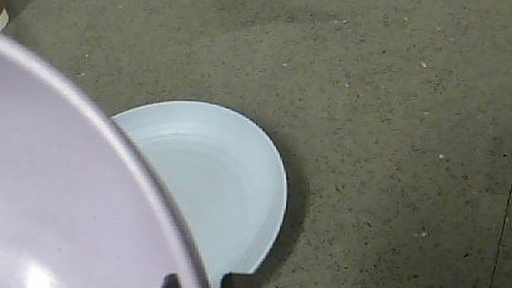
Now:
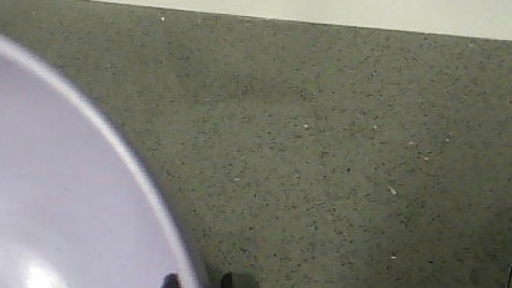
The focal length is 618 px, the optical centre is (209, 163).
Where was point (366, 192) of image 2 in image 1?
[399, 67]
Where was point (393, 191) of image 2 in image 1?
[423, 65]
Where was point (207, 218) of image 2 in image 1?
[261, 94]
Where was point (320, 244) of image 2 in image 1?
[361, 107]
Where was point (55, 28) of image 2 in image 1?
out of view
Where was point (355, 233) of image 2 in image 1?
[391, 97]
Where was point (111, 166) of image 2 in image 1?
moved
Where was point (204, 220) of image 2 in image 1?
[258, 95]
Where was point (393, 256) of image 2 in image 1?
[425, 112]
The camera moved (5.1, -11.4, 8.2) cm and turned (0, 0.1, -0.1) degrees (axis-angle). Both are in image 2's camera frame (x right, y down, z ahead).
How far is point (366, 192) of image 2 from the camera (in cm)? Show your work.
In image 1: (399, 67)
Lens distortion: small
Without the rotation = (399, 67) rotated by (0, -0.1, 0.1) degrees = (398, 67)
Disparity in y = 67 - 192 = -125 px
Pixels from centre = 67 - 163 = -96 px
Depth = (focal length * move down - pixels from centre * move ahead) / disparity = (618 * (-11.4) - (-96) * 8.2) / (-125) = (-7045.2 - (-787.2)) / (-125) = -6258 / (-125) = 50.1 cm
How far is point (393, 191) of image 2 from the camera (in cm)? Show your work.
In image 1: (423, 65)
Lens distortion: small
Without the rotation = (423, 65) rotated by (0, -0.1, 0.1) degrees = (422, 65)
Disparity in y = 65 - 191 = -126 px
Pixels from centre = 65 - 163 = -98 px
Depth = (focal length * move down - pixels from centre * move ahead) / disparity = (618 * (-11.4) - (-98) * 8.2) / (-126) = (-7045.2 - (-803.6)) / (-126) = -6241.6 / (-126) = 49.5 cm
